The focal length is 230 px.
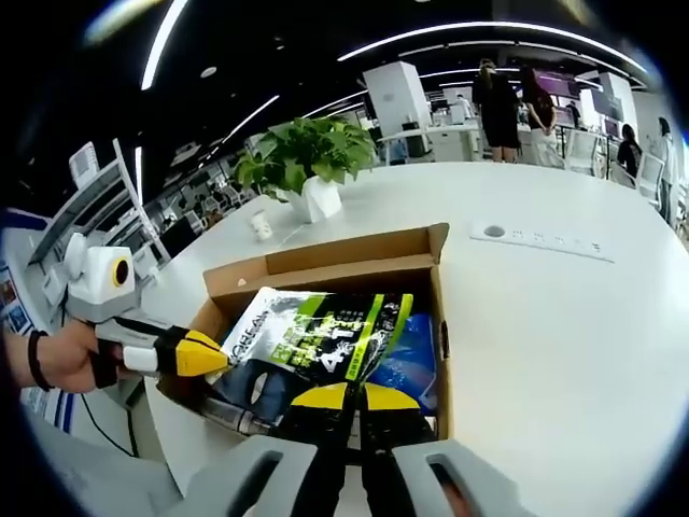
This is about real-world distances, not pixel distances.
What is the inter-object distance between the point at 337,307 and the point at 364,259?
0.19 metres

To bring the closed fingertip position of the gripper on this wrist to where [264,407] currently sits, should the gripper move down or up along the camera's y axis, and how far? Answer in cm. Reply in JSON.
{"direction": "down", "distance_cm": 3.5}

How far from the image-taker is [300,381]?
13.4cm

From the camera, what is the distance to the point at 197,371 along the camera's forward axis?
14.4 centimetres

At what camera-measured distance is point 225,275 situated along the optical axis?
12.21 inches

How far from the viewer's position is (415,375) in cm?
14.6

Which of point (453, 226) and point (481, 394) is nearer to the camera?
point (481, 394)

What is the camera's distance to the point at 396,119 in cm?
429.5

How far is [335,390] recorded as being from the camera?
0.10 meters

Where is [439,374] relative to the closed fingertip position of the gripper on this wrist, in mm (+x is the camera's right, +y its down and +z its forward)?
(44, 7, 1)

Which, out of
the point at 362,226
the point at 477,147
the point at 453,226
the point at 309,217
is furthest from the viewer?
the point at 477,147

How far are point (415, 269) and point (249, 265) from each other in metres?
0.30

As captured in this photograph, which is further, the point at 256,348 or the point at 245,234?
the point at 245,234

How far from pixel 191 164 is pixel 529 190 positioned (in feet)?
22.55

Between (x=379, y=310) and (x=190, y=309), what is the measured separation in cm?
53.2

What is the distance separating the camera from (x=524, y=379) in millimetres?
150

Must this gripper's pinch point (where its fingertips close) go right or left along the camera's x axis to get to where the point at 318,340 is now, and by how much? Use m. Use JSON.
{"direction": "left", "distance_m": 0.036}

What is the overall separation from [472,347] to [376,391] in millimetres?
152

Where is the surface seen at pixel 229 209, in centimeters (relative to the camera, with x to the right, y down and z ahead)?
(-294.4, -160.4, 468.6)

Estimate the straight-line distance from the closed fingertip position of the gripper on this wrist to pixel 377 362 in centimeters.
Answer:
0.6

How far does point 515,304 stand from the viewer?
8.62 inches

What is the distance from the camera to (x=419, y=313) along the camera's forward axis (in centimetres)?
17.6

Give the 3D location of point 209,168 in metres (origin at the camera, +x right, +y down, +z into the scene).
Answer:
(-3.922, -2.951, 4.774)

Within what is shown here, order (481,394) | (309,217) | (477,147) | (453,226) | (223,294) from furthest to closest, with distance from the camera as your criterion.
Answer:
(477,147) → (309,217) → (453,226) → (223,294) → (481,394)

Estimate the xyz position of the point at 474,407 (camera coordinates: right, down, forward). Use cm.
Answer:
(10.5, 11.4, 15.4)

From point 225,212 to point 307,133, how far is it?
17.121 feet

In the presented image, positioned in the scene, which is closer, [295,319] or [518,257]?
[295,319]
